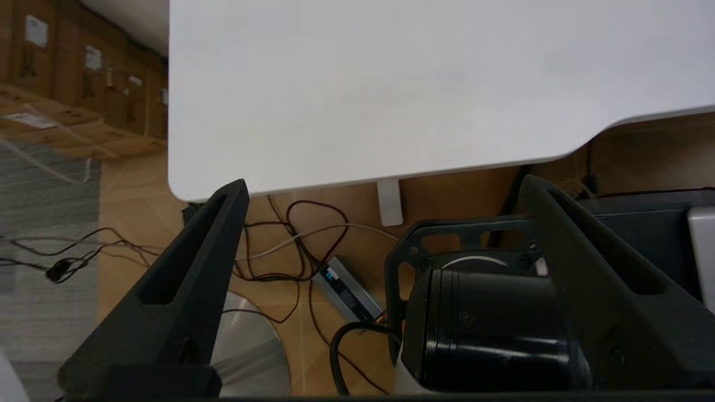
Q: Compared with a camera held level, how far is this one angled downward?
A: 73 deg
